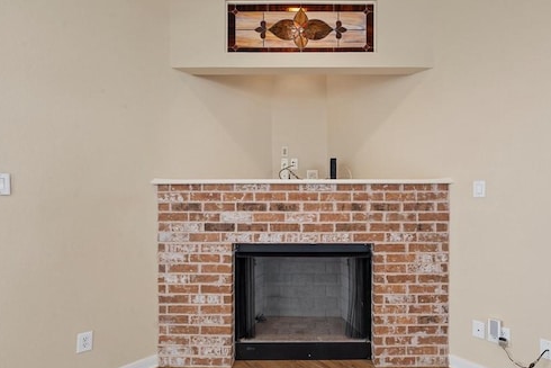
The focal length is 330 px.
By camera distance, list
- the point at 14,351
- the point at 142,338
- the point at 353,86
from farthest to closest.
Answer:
the point at 353,86 → the point at 142,338 → the point at 14,351

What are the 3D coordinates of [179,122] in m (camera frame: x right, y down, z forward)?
(-0.69, -0.44, 2.50)

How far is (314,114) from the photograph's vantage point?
128 inches

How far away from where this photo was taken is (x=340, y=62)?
2.37 meters

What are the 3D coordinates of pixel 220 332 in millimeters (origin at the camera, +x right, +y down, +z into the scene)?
(-365, 1006, 2237)

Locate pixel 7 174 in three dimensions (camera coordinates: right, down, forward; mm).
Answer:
(-1366, -40, 1817)

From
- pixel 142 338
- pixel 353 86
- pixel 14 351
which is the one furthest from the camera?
pixel 353 86

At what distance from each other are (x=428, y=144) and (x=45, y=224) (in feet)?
8.01

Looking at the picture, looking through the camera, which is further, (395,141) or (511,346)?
(395,141)

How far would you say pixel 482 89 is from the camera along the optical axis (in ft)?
6.78

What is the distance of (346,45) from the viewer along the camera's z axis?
7.86 feet

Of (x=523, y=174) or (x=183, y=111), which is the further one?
(x=183, y=111)

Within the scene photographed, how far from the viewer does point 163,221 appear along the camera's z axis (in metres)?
2.32

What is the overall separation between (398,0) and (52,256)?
270 cm

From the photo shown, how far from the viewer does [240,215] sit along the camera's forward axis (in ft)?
7.46

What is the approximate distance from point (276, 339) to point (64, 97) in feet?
6.61

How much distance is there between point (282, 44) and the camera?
7.98 feet

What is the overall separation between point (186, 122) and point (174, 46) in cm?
51

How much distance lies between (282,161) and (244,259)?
1146 mm

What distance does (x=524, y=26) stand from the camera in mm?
1894

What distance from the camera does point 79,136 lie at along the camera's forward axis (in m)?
2.06

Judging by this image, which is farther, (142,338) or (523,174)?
(142,338)

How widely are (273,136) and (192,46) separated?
108cm
